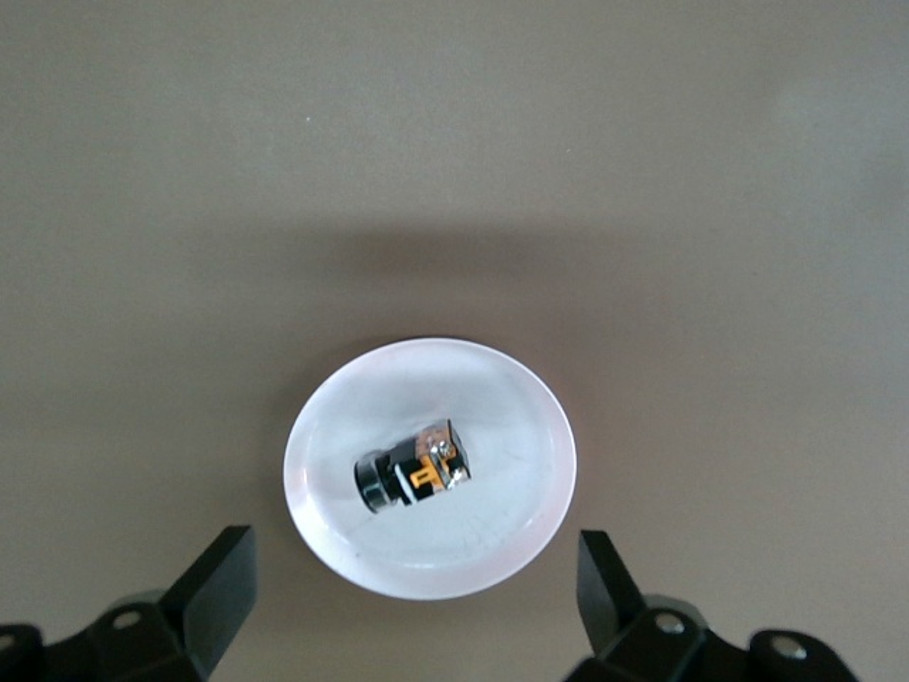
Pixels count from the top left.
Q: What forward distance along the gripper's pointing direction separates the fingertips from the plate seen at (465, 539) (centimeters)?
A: 20.6 centimeters
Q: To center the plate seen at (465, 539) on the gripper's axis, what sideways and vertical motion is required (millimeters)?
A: 18 millimeters to the right, then 100 millimeters down
